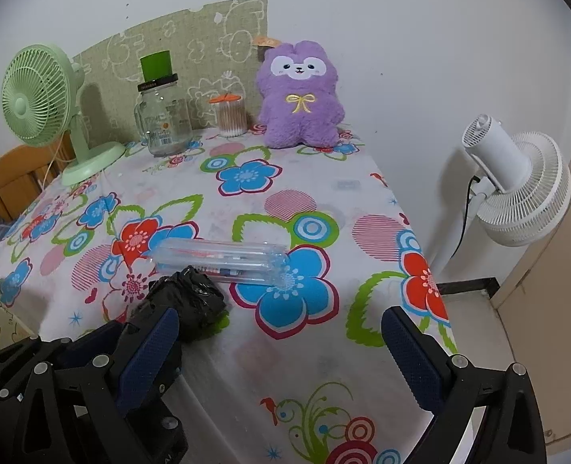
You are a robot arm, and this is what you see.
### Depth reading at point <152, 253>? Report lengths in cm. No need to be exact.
About 21cm from the camera.

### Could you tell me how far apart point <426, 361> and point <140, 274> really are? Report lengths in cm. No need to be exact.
Around 22cm, point to point.

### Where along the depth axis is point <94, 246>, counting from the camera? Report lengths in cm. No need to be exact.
That's 22cm.

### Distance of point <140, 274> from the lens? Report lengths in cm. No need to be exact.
Somewhere near 19cm.

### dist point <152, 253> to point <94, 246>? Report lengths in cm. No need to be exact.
It comes to 9cm.

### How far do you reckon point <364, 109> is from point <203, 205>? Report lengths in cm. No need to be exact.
~40cm

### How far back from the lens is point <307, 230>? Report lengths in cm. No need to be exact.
Maybe 23cm.

